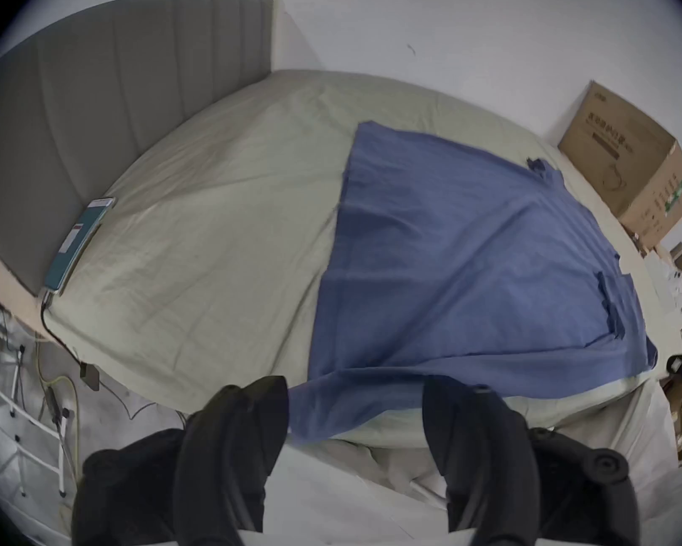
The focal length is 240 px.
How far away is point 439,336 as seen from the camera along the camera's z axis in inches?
7.32

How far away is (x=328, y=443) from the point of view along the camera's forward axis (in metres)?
0.141

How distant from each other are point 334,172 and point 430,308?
0.214m

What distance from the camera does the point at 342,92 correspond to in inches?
21.85

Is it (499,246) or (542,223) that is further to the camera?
(542,223)

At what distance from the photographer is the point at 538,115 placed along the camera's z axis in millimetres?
743

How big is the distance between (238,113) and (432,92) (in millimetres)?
802

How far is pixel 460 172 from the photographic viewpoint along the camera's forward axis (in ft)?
1.160

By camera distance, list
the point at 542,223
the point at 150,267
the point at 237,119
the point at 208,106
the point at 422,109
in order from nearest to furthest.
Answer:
the point at 150,267 → the point at 542,223 → the point at 237,119 → the point at 208,106 → the point at 422,109

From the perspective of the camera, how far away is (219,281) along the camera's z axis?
0.640 feet

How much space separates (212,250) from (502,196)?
0.433 metres

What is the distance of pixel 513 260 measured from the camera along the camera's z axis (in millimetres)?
249

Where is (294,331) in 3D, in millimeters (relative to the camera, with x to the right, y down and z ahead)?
(-36, 45, 179)

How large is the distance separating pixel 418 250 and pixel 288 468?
0.225m

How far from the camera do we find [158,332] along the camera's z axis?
16.1 cm

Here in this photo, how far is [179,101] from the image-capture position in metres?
0.375

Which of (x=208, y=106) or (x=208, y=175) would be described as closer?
(x=208, y=175)

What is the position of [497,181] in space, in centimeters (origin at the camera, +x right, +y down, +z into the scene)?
(28.9, -17.4, 36.3)

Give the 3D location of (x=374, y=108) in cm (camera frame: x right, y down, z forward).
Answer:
(7.4, -39.4, 48.5)

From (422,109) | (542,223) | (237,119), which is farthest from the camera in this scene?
(422,109)

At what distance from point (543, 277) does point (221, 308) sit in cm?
37.1

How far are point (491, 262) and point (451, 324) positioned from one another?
0.107m

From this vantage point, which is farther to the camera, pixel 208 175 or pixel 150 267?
pixel 208 175
